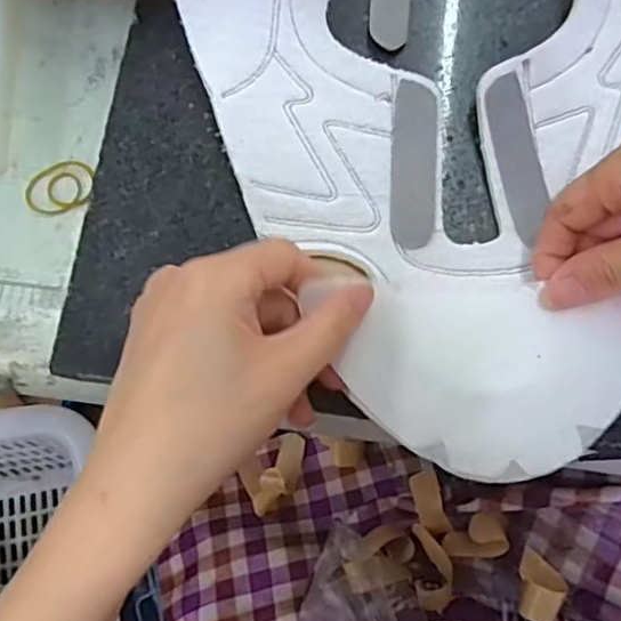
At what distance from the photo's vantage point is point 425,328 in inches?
10.50

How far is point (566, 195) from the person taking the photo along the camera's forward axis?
257 mm

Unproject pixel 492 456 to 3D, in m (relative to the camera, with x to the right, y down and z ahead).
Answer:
(0.070, 0.056, 0.252)

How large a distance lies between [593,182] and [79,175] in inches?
9.60

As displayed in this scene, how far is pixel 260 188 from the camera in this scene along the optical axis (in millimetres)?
302

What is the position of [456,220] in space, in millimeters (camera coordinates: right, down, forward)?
(68, -42, 301)

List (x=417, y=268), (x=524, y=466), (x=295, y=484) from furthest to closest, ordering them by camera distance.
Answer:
(x=295, y=484) → (x=417, y=268) → (x=524, y=466)

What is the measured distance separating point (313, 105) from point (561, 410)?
178 mm

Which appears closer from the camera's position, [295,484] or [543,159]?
[543,159]

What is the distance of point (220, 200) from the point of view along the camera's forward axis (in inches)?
12.07

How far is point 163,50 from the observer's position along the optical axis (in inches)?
12.76

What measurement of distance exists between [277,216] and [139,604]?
0.383 meters

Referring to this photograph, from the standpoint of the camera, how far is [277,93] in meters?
0.312

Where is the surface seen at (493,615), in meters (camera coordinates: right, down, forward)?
(0.109, 0.181, 0.394)

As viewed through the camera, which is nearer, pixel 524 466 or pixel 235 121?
pixel 524 466

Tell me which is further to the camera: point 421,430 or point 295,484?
point 295,484

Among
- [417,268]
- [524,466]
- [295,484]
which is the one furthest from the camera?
[295,484]

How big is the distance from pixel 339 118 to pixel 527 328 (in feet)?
0.435

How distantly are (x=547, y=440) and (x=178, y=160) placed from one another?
205 millimetres

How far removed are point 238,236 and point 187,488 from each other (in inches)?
5.09

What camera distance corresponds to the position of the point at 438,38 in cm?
31.9

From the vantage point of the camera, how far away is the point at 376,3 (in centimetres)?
32.2

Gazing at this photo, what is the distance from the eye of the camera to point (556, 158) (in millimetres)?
302
